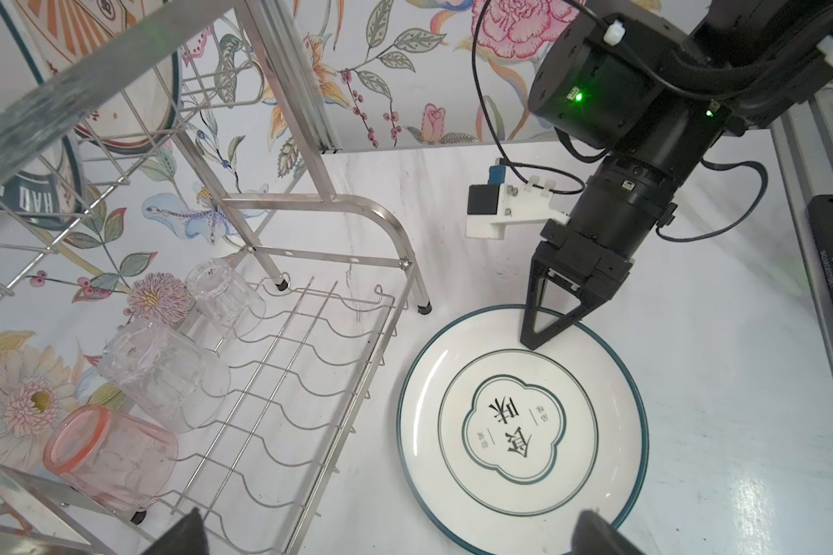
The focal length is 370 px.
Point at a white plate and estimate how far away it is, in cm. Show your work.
Position in the image: (519, 427)
Opposite edges: (421, 505), (620, 361)
Apparent size = √((620 − 421)² + (505 − 361)²) = 246 px
Real size ≈ 21.1 cm
Distance = focal length × real size / apparent size = 370 × 21.1 / 246 = 31.7 cm
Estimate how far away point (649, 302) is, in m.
0.380
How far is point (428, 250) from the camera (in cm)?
51.6
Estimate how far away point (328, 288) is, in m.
0.526
